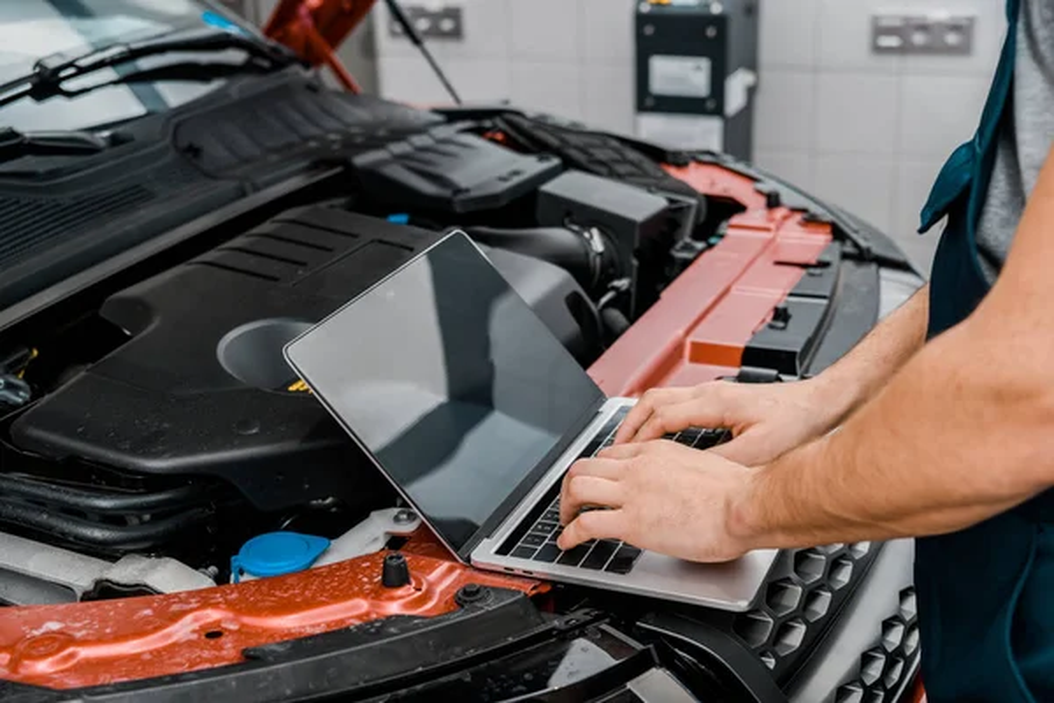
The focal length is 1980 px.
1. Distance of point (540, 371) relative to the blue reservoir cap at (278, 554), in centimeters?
Approx. 30.4 cm.
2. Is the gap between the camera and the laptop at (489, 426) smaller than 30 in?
Nope.
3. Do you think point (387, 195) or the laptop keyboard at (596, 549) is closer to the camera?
The laptop keyboard at (596, 549).
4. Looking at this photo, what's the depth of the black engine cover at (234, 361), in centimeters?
Approx. 177.3 cm.
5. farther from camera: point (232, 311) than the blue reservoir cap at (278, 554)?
Yep.
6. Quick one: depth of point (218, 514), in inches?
Approx. 64.9 in.
